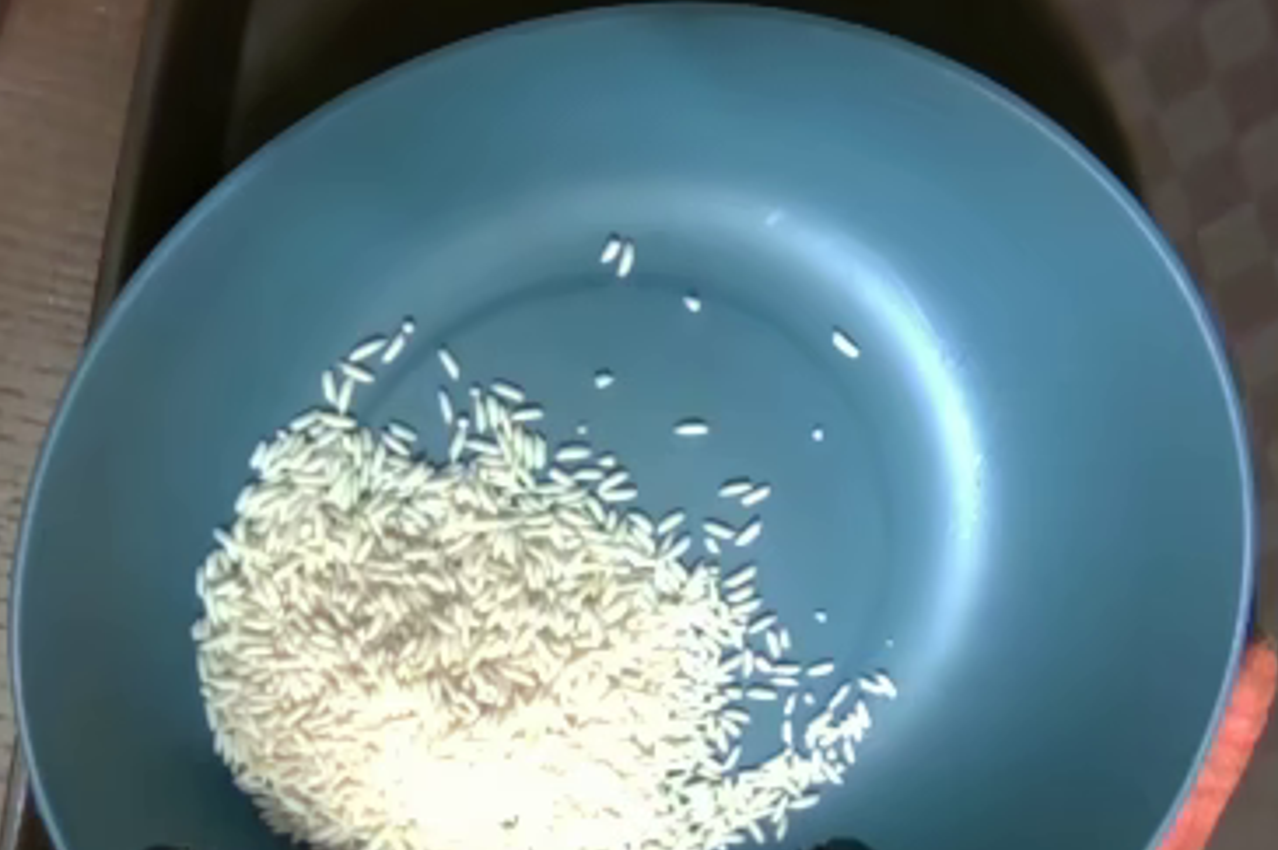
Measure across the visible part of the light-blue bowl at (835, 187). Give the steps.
Real size ≈ 19.7 cm
Edge pixels: (19, 566), (1248, 566)
Size in pixels = 1248 - 19 = 1229 px
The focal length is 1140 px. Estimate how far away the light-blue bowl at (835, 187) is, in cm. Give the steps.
Depth = focal length · real size / size in pixels = 1140 · 19.7 / 1229 = 18.3 cm
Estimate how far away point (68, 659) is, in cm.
18.1
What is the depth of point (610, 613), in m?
0.22
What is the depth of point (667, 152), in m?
0.19
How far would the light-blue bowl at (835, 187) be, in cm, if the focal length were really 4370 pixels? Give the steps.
Depth = focal length · real size / size in pixels = 4370 · 19.7 / 1229 = 70.0 cm
